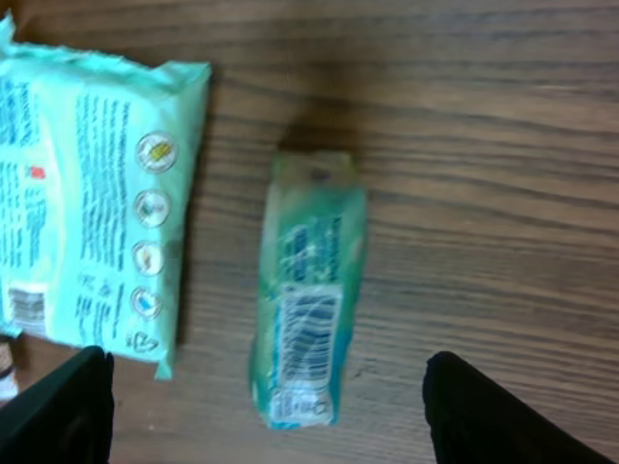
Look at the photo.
Q: Which way should the teal packet at [93, 116] slide to reach the farther side edge of the photo, left or right?
A: right
Q: Which side of the image, right or left, is nearer to the teal packet at [93, 116]?
A: left
Q: If a slot were cut just big enough for the teal packet at [93, 116] to pass through lying flat, could the barcode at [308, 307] also pass through it?
A: yes
